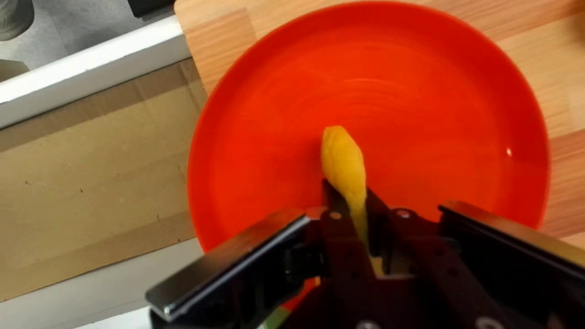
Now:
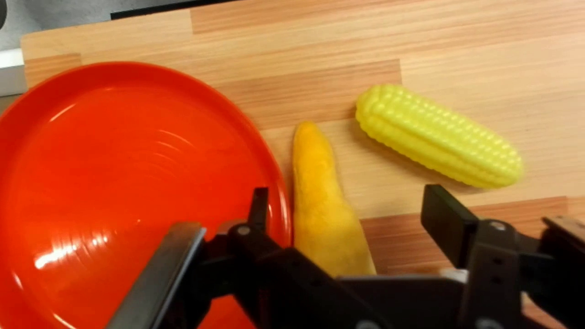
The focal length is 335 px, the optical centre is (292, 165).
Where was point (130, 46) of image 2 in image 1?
out of view
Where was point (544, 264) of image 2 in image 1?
on the gripper
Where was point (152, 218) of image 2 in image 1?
hidden
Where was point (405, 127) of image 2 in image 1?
out of view
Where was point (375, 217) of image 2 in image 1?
out of view
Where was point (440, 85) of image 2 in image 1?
out of view
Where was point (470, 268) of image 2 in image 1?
on the gripper
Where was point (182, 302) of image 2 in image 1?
on the gripper
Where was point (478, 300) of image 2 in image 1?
on the gripper
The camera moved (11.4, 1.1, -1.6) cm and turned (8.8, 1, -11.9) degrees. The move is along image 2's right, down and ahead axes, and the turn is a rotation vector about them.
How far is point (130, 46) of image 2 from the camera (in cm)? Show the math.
Match in image 1: out of view, so can't triangulate
Depth by eye ≈ 21.0 cm
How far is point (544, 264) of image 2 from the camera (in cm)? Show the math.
Match in image 1: it moves with the camera, so can't triangulate
Depth by eye ≈ 11.2 cm
